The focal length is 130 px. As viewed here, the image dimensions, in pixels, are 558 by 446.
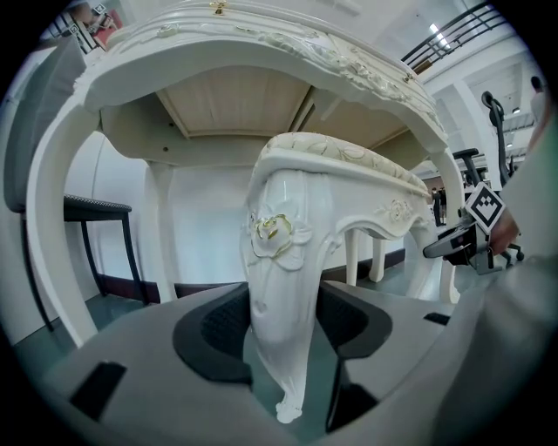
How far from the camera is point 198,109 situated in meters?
0.23

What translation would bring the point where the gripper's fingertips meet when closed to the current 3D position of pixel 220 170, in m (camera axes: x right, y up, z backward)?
(-0.223, 0.233, -0.308)

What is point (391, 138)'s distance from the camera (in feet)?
1.14

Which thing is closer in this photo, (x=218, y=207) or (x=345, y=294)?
(x=345, y=294)

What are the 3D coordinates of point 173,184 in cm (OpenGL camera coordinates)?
(-37.7, 13.1, -37.7)

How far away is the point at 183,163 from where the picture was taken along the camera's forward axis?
1.143 feet

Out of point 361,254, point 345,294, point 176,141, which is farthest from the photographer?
point 361,254

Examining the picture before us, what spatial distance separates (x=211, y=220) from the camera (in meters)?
0.42

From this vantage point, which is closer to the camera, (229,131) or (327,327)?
(327,327)

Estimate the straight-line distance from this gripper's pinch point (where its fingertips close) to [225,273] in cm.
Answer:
42.2

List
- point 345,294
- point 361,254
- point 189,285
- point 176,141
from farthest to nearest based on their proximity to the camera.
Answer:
point 361,254, point 189,285, point 176,141, point 345,294

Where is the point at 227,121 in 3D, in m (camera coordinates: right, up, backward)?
(-0.148, 0.277, -0.298)

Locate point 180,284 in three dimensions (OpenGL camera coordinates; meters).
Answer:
(-0.377, -0.234, -0.391)

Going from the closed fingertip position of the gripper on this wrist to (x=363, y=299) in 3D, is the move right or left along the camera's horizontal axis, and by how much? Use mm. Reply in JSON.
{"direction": "right", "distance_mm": 35}

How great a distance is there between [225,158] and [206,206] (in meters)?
0.18

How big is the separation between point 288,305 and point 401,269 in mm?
951

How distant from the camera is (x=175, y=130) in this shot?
30.6 cm

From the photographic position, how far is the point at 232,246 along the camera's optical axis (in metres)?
0.45

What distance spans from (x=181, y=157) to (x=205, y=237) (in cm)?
27.9

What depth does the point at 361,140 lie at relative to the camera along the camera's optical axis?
0.40 metres

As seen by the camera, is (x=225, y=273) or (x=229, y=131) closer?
(x=229, y=131)

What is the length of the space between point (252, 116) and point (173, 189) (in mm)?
353

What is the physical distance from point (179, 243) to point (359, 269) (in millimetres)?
825

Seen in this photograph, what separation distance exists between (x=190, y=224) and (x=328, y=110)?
50.5cm

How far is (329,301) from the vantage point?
0.231ft

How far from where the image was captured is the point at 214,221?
1.398 feet

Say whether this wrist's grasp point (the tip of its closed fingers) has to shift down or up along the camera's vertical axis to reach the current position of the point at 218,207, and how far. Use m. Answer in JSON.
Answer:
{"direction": "up", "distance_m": 0.101}
